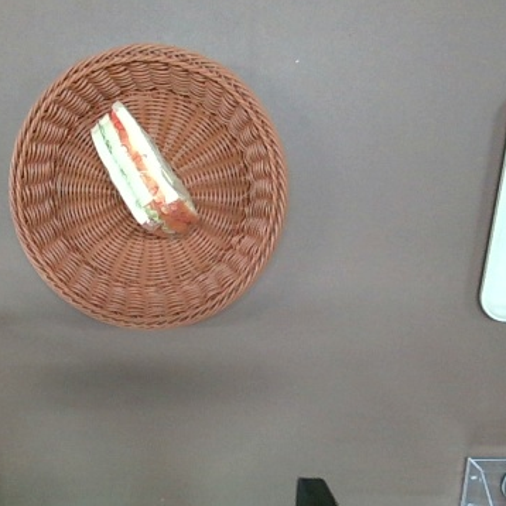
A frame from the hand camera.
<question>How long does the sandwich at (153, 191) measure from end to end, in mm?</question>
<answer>151</answer>
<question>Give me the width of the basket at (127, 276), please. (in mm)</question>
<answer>289</answer>
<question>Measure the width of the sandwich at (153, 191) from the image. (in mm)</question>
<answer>53</answer>
